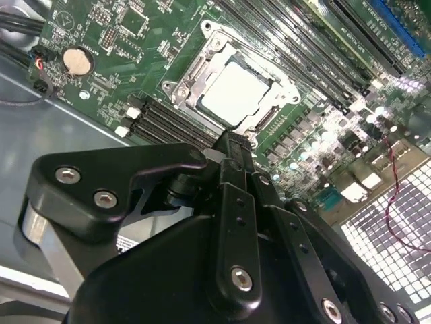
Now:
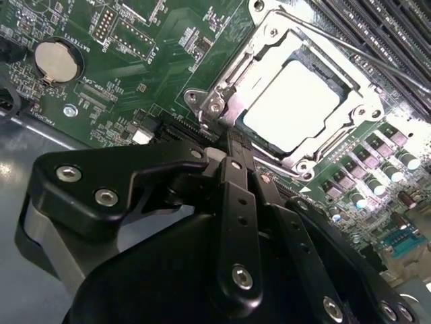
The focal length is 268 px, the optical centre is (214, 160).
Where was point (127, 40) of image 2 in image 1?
[123, 48]
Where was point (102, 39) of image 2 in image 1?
[106, 47]
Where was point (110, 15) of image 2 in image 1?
[112, 32]
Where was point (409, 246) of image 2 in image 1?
[334, 201]
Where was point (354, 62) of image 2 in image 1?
[275, 63]
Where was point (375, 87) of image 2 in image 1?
[291, 80]
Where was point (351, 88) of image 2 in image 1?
[274, 81]
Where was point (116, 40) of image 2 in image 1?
[116, 47]
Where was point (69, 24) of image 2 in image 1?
[85, 37]
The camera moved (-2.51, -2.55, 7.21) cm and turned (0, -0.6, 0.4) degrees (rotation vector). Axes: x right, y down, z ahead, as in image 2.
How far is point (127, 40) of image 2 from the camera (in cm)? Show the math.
In image 1: (123, 48)
Lens distortion: small
With the camera's turn undone = (123, 48) rotated by (0, 0.6, -0.4) degrees = (125, 49)
Shift in y = 49 − 40 = 9 px, too small to triangulate
Depth ≈ 13.4 cm
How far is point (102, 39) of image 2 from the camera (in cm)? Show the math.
In image 1: (106, 47)
Lens distortion: small
With the camera's turn undone = (106, 47) rotated by (0, 0.6, -0.4) degrees = (108, 48)
Shift in y = 48 − 39 = 9 px, too small to triangulate
Depth ≈ 13.3 cm
